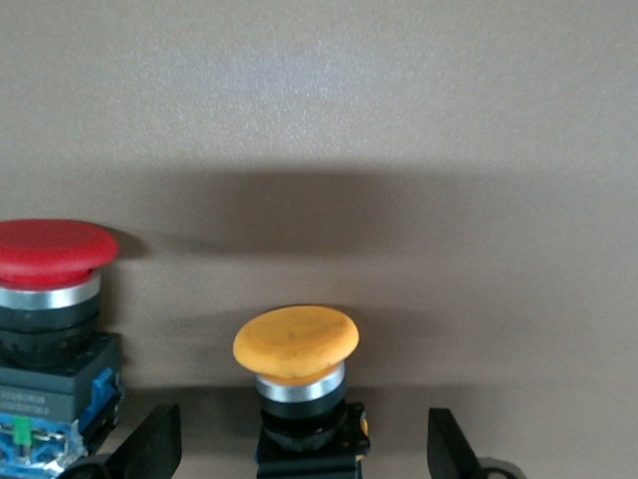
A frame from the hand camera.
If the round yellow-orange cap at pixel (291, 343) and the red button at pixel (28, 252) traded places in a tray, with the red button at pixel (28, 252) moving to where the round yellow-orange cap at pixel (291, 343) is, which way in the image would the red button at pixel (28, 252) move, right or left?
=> Right.
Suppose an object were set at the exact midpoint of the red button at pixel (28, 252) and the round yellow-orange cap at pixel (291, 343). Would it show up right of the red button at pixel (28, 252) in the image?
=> Yes.
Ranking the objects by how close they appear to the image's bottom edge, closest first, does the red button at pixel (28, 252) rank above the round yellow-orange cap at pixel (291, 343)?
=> No.
